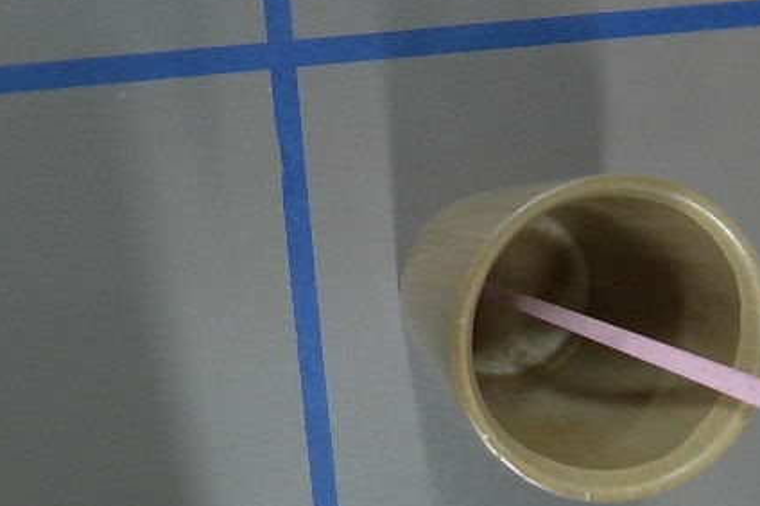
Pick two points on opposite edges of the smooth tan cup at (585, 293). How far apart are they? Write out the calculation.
True span ≈ 7.9 cm
Edge pixels: (571, 181), (613, 501)
Apparent span = √((613 − 571)² + (501 − 181)²) = 323 px
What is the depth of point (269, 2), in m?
0.31
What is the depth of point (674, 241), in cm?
22.7
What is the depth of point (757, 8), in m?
0.32
